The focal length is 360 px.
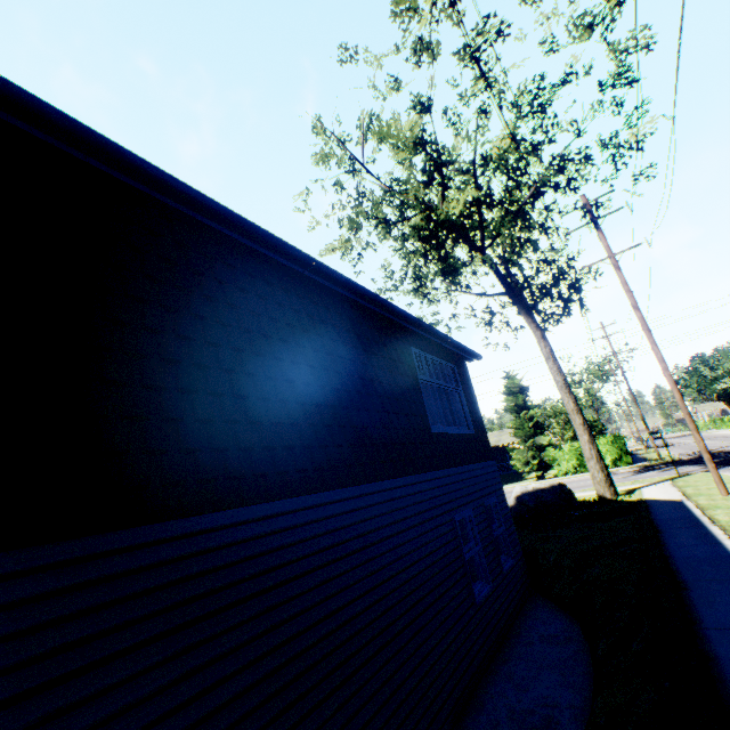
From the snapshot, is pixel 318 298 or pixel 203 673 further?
pixel 318 298

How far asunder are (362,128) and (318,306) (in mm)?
17246

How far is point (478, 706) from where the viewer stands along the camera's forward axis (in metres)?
5.60

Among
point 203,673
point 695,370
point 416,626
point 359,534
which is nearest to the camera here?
point 203,673

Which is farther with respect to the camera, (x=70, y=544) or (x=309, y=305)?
(x=309, y=305)

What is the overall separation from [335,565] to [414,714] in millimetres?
2284

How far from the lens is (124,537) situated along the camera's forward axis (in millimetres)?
2793

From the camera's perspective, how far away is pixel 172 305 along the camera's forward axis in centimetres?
381

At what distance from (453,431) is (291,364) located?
17.7 ft

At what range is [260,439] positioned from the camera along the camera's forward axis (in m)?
4.16

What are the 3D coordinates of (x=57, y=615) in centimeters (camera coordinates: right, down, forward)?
(-199, 162, 236)

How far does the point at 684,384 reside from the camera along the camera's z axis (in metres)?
66.6

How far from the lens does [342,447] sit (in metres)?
5.31

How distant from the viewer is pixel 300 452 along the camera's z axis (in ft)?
15.1

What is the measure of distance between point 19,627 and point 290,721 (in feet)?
8.11

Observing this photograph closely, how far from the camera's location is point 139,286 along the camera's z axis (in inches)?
141

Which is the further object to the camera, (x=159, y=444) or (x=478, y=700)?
(x=478, y=700)

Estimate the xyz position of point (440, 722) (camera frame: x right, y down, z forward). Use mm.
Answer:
(1048, 4941, 5043)

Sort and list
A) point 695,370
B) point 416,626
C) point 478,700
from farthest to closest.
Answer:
1. point 695,370
2. point 478,700
3. point 416,626

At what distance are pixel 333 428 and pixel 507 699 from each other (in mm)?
5004

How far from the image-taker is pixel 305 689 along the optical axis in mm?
3576

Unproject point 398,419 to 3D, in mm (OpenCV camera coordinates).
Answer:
(644, 1037, 6984)

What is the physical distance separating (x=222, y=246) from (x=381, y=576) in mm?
4918
